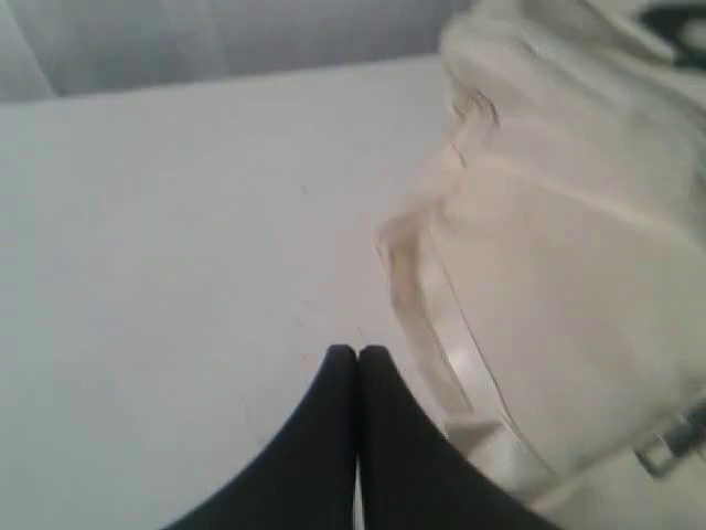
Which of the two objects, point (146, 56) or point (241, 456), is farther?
point (146, 56)

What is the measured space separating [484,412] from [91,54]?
0.553 metres

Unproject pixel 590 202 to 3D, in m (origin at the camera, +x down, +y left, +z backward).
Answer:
(-0.016, -0.103, -0.234)

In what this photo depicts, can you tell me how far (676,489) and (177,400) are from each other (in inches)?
8.91

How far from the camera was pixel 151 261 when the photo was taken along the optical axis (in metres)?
0.388

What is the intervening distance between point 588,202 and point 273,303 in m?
0.191

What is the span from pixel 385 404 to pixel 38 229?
434 millimetres

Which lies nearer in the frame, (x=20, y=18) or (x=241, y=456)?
(x=241, y=456)

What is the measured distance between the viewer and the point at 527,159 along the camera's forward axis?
10.64 inches

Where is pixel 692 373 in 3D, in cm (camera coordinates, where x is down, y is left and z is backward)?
(4.6, -11.8, -18.9)

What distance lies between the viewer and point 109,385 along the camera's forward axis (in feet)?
0.988

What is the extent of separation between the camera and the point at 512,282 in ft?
0.838

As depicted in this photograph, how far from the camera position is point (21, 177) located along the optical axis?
1.691ft

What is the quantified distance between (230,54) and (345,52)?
0.143 meters

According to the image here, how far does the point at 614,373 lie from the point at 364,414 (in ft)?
0.507

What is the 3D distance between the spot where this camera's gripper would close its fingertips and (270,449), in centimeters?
4.5

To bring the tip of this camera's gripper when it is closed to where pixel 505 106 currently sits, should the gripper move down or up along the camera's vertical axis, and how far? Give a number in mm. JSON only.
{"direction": "up", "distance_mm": 100}

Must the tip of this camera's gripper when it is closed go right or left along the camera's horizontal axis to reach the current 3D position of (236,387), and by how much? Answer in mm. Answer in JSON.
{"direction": "left", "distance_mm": 63}

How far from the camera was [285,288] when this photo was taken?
0.348 meters

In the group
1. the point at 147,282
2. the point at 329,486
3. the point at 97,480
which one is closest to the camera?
the point at 329,486

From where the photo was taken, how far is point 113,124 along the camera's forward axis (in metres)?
0.591

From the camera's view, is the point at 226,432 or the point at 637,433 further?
the point at 226,432

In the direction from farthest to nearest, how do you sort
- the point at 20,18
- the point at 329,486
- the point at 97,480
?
1. the point at 20,18
2. the point at 97,480
3. the point at 329,486

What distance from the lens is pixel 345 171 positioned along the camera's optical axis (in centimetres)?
45.9

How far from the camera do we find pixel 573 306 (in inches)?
9.03

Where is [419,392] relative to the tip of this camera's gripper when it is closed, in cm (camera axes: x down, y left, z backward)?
(4.4, -3.2, -15.3)

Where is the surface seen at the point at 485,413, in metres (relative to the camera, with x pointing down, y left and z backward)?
(0.073, -0.056, -0.230)
